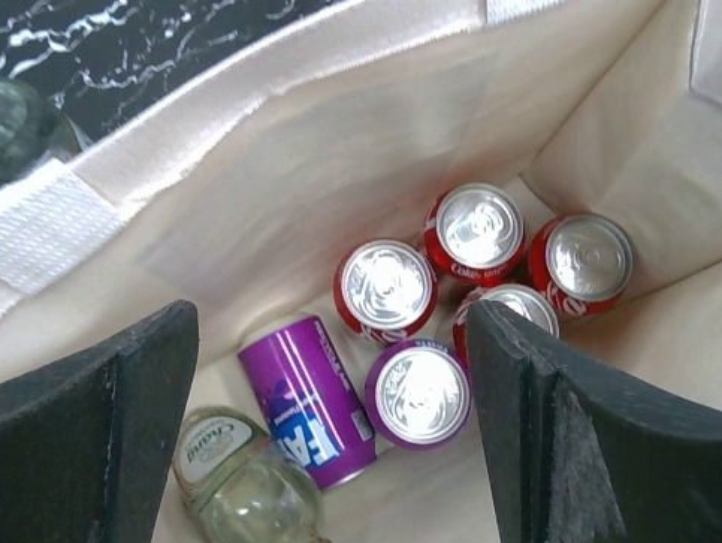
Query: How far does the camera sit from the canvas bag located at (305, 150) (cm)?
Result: 25.4 cm
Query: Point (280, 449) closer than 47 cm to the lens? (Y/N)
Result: Y
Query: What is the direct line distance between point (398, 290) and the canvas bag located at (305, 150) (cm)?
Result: 12.5 cm
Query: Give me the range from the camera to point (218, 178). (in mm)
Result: 217 mm
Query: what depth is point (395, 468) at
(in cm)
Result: 40.0 cm
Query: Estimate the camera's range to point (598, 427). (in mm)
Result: 75 mm
